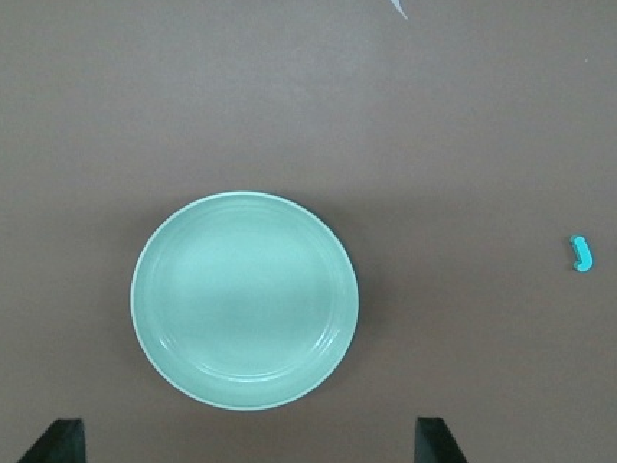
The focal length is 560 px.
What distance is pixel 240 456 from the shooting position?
53.9 cm

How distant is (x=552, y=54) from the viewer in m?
0.480

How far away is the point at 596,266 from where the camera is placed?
51.7 cm

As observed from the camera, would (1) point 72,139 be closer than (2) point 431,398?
Yes

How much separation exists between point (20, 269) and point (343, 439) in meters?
0.341

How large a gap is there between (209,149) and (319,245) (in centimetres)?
12.8

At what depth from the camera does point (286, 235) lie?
0.495m

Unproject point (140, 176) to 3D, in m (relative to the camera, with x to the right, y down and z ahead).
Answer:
(-0.148, -0.048, 0.487)

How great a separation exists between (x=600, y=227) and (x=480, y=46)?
195 millimetres

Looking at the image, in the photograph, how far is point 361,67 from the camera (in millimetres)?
476

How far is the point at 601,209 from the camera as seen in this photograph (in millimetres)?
507

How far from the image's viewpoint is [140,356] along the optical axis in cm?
51.7

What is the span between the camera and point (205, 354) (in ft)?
1.677

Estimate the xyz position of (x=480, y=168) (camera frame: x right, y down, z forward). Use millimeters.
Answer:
(151, -56, 496)

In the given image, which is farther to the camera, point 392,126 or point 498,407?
point 498,407

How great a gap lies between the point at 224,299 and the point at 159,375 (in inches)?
3.90

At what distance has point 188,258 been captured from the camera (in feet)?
1.625

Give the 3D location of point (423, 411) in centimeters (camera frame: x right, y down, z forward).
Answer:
(10.8, 17.1, 53.7)

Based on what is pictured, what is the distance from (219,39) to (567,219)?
13.58 inches

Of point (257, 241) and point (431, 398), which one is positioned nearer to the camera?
point (257, 241)

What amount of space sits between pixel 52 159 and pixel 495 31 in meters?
0.398
